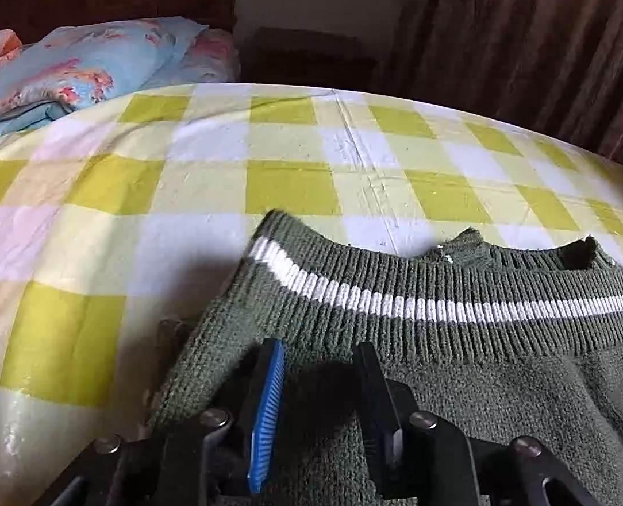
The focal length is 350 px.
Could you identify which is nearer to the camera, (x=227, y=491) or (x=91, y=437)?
(x=227, y=491)

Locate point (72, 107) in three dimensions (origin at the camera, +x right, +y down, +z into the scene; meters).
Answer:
(-0.423, -0.260, 0.483)

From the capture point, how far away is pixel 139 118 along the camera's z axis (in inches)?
9.78

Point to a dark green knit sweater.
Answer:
[469, 376]

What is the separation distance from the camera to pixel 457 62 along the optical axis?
37.41 inches

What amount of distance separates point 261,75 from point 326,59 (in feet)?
0.838

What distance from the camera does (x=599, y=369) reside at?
12.8 cm

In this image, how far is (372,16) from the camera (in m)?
1.335

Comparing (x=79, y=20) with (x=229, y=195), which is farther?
(x=79, y=20)

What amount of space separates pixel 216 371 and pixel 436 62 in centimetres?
129.5

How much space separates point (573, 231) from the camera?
0.784 feet

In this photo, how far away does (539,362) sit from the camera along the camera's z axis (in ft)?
0.431

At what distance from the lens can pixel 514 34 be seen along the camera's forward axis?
2.210ft

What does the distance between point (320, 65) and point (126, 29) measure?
0.758 m

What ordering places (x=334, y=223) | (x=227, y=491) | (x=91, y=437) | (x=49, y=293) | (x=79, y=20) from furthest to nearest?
(x=79, y=20) → (x=334, y=223) → (x=49, y=293) → (x=91, y=437) → (x=227, y=491)

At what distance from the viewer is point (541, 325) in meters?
0.144

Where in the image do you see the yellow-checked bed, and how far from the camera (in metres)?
(153,203), 0.188 metres

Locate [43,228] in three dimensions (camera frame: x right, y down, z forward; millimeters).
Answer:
(-147, -14, 153)

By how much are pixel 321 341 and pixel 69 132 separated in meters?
0.246
